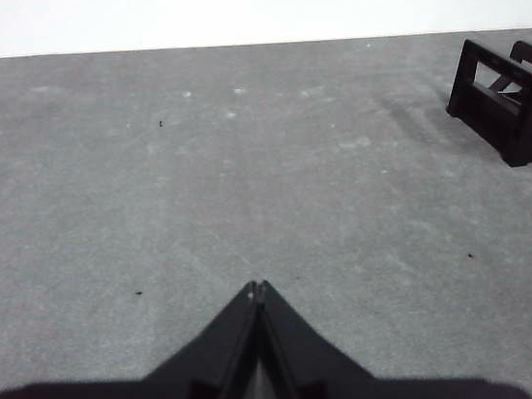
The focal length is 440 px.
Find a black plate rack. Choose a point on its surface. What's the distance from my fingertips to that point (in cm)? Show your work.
Where the fingertips would meet: pixel (257, 295), depth ≈ 13.3 cm
Black plate rack: pixel (507, 99), depth ≈ 40.7 cm
Ahead = object depth - fingertip depth = 40.7 - 13.3 = 27.4 cm
Right of the fingertips ≈ 23.0 cm
Down from the fingertips ≈ -12.6 cm
Distance = √(ahead² + right² + down²) = √(27.4² + 23.0² + (-12.6)²) = 37.9 cm
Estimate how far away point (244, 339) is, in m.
0.09
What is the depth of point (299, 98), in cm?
52.7
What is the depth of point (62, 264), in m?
0.30
